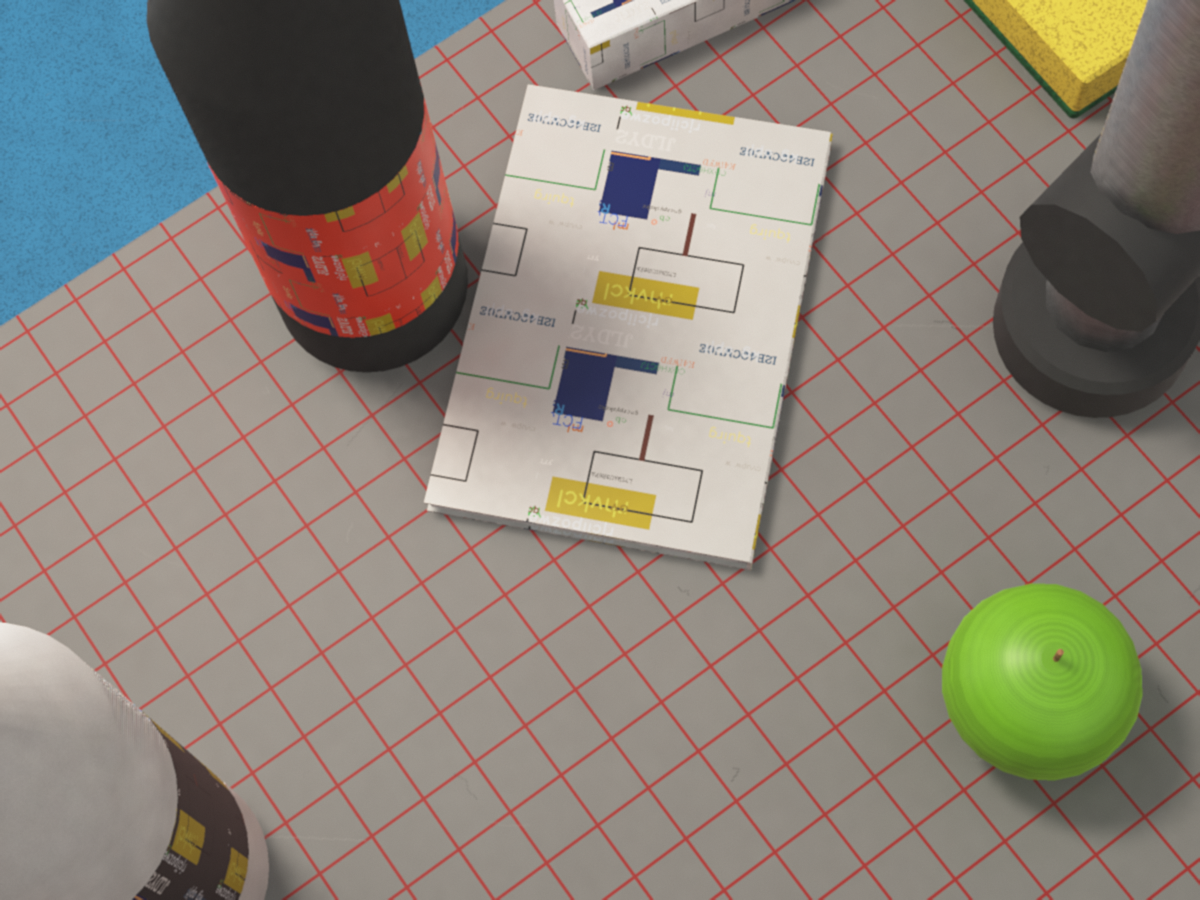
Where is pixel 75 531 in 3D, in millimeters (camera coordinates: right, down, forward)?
(-231, 36, 887)

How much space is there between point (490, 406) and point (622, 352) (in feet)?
0.208

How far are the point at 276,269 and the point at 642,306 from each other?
17.0cm

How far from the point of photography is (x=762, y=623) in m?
0.858

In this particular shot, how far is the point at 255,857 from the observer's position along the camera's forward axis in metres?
0.806

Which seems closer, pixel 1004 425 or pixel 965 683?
pixel 965 683

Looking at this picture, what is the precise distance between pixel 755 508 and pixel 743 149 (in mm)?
174

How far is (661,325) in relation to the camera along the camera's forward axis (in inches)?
35.25

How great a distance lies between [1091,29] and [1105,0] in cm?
1.7

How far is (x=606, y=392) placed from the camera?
2.905 ft

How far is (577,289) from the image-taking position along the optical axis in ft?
2.964

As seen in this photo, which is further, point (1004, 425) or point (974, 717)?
point (1004, 425)

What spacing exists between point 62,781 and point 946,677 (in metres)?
0.363

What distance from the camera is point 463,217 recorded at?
0.932 metres

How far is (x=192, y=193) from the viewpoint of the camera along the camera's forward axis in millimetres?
1676

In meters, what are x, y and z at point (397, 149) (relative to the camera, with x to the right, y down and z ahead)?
(-0.076, -0.113, 0.753)

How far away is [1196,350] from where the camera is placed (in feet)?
2.926

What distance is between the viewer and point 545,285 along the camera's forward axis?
90.5 cm

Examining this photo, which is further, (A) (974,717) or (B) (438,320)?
(B) (438,320)

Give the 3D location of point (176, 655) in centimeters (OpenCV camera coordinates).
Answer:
(-18.2, 8.8, 86.5)

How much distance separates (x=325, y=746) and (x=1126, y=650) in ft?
1.085
